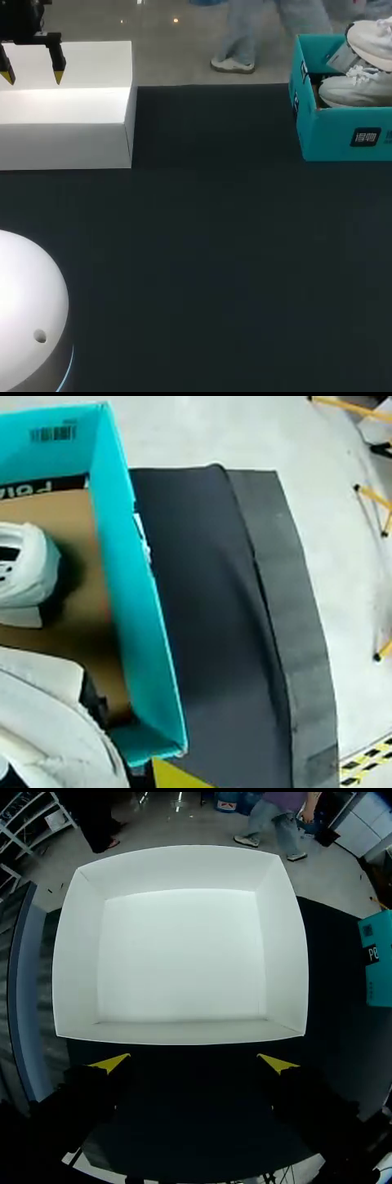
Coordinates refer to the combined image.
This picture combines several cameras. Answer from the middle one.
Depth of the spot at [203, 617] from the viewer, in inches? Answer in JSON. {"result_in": 16.0}
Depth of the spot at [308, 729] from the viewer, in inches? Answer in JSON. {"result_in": 16.9}
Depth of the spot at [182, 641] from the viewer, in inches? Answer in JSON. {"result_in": 15.4}
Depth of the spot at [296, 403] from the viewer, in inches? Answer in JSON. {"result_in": 70.9}
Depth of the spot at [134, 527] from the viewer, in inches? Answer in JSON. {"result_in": 9.3}
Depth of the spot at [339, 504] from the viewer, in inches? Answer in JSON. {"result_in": 65.7}
